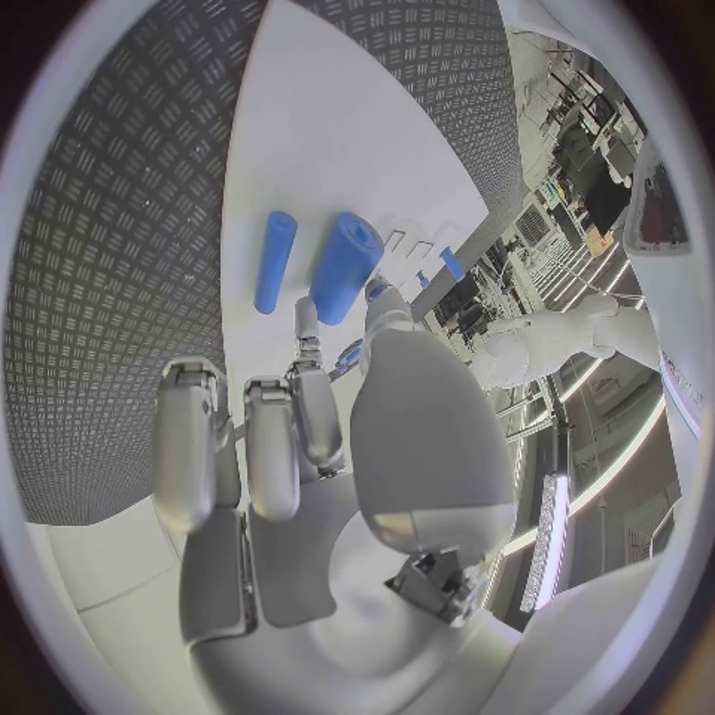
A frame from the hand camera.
Find the distance between the spot at pixel 216,273 and the camera.
a) 3.6 cm
b) 9.2 cm
c) 2.2 cm
d) 5.7 cm
b) 9.2 cm
How far into the scene is the spot at pixel 344,176, counting from the camera?
a) 9.1 cm
b) 4.9 cm
c) 16.9 cm
d) 31.4 cm
a) 9.1 cm
Which one is farther, camera-wise: the spot at pixel 410,250 or the spot at pixel 239,246?
a) the spot at pixel 239,246
b) the spot at pixel 410,250
b) the spot at pixel 410,250
Compared with the spot at pixel 395,237, is the spot at pixel 271,236 farther from the camera?
a) Yes
b) No
b) No
What's the as-the-crow-flies distance from the spot at pixel 239,246 to the spot at pixel 256,307?
a) 1.7 cm
b) 0.9 cm
c) 3.1 cm
d) 0.5 cm
c) 3.1 cm
how far away is the spot at pixel 256,307 from the camera in this shot
a) 10.9 cm
b) 15.6 cm
a) 10.9 cm
